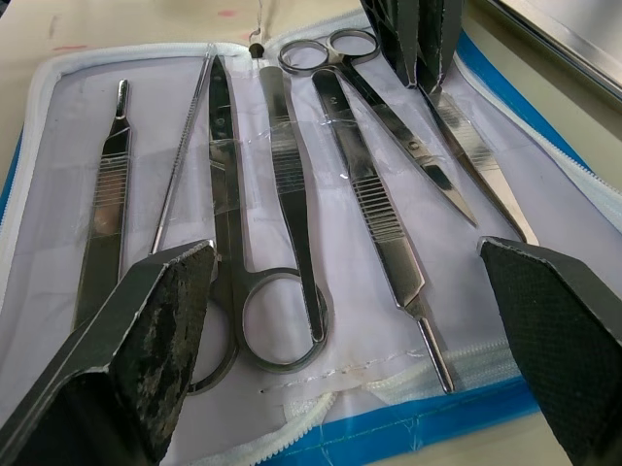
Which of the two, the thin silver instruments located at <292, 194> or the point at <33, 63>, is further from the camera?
Farther: the point at <33, 63>
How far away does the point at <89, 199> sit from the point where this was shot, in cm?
The camera is 11.9 centimeters from the point at <89, 199>.
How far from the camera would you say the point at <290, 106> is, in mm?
Its depth is about 143 millimeters.
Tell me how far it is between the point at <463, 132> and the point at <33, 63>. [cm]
Best guess: 18.6 centimeters.
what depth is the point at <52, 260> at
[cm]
Somewhere near 10.6 centimeters.
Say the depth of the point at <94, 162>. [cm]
Around 12.8 centimeters.
